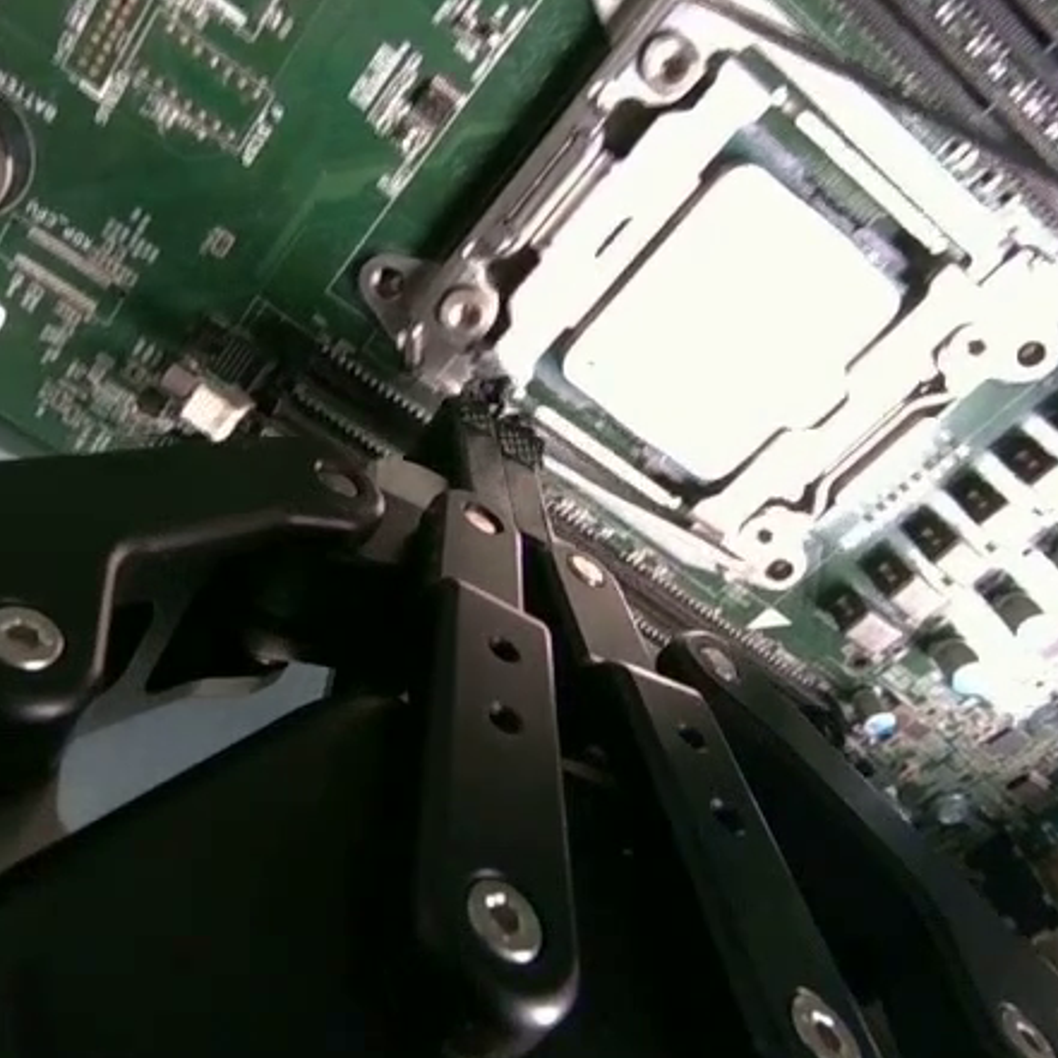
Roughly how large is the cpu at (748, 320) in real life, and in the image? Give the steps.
Actual size ≈ 4.3 cm
Endpoints: (644, 437), (832, 226)
Apparent size = √((832 - 644)² + (437 - 226)²) = 283 px
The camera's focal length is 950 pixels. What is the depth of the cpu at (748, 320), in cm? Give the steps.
Depth = focal length · actual size / apparent size = 950 · 4.3 / 283 = 14.4 cm
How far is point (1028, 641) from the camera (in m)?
0.18
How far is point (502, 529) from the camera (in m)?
0.12
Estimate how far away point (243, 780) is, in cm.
7.4
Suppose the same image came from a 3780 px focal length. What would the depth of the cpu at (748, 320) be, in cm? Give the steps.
Depth = focal length · actual size / apparent size = 3780 · 4.3 / 283 = 57.4 cm
